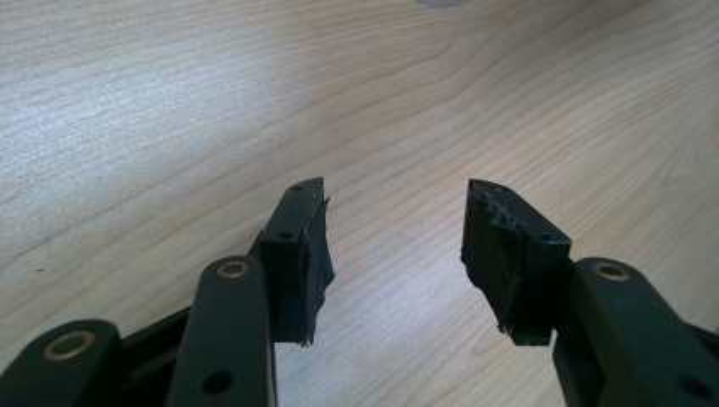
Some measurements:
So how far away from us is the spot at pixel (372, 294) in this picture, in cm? 14.2
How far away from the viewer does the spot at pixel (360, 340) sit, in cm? 13.9
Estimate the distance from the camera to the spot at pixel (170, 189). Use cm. 11.1
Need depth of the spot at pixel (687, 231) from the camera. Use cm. 25.2
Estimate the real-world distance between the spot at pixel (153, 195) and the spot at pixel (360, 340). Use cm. 8.8
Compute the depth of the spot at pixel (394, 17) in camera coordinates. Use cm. 14.8
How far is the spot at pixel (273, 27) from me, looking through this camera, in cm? 12.6
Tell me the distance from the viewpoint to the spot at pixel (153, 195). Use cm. 10.9
